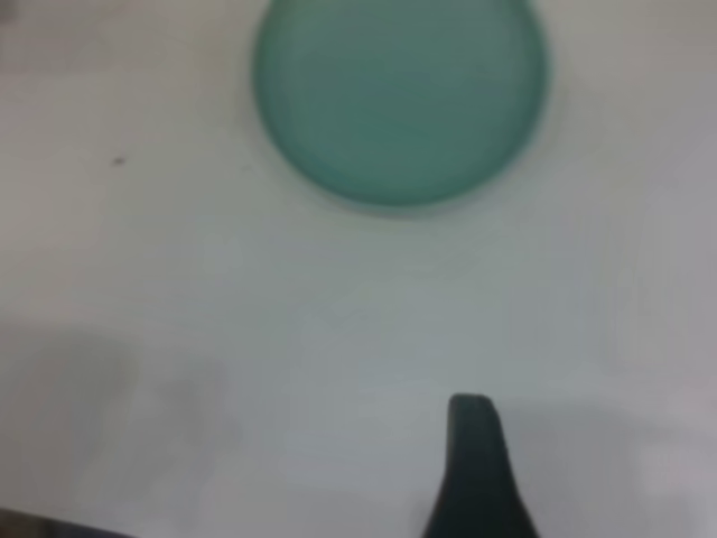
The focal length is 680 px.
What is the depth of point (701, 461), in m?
0.407
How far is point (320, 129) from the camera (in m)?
0.480
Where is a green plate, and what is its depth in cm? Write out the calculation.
Location: (399, 101)
Opposite edges: (258, 103), (542, 103)
Size in the image = 542 − 258 = 284 px
True size ≈ 19.5 cm
Depth = focal length × true size ÷ size in the image = 680 × 19.5 ÷ 284 = 46.7 cm
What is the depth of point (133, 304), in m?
0.468
